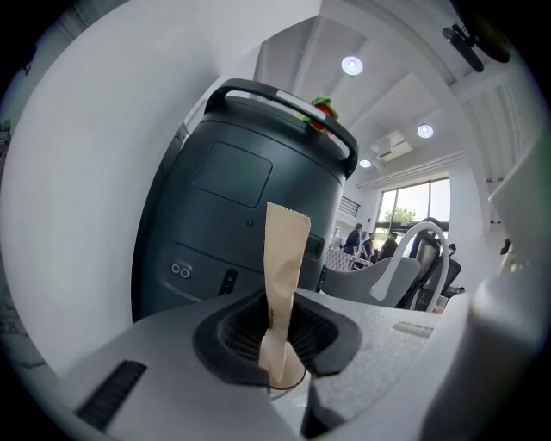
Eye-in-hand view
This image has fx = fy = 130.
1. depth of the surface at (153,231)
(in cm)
about 25 cm
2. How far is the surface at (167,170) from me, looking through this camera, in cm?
about 27 cm
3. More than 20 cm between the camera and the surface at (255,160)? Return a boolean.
true
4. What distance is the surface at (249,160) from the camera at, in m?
about 0.28 m
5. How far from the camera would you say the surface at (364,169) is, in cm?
about 580 cm
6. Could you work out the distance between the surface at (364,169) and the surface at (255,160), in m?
about 7.75 m
